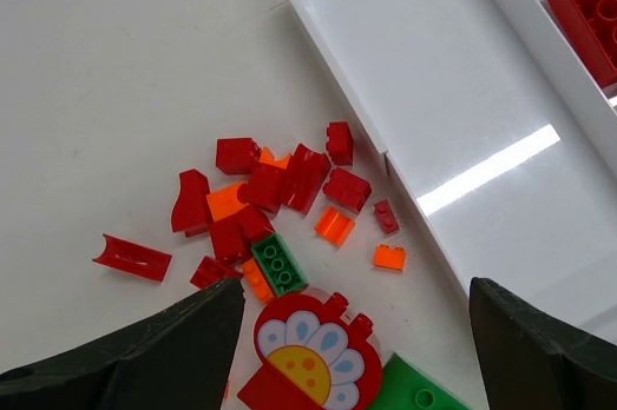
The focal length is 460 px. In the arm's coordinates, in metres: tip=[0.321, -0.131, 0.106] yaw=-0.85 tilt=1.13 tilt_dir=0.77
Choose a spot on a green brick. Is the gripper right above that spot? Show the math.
Green brick: at (412, 408)
Spot straight below the gripper: (378, 310)
Error right in the image ≈ 0.016 m
Error up in the image ≈ -0.046 m
Image right, in the arm's axes = (cos(yaw), sin(yaw)) = (cos(-0.85), sin(-0.85)) = (0.660, -0.751)
Image up, in the arm's axes = (-sin(yaw), cos(yaw)) = (0.751, 0.660)
Move = error right * image right + error up * image up = 0.016 * (0.660, -0.751) + (-0.046) * (0.751, 0.660) = (-0.024, -0.042) m
Goal = tip + move = (0.321, -0.131) + (-0.024, -0.042) = (0.297, -0.173) m
Distance to move = sqrt((-0.024)^2 + (-0.042)^2) = 0.048 m
Lined up (within 0.02 m)? 0.048 >= 0.02, so no
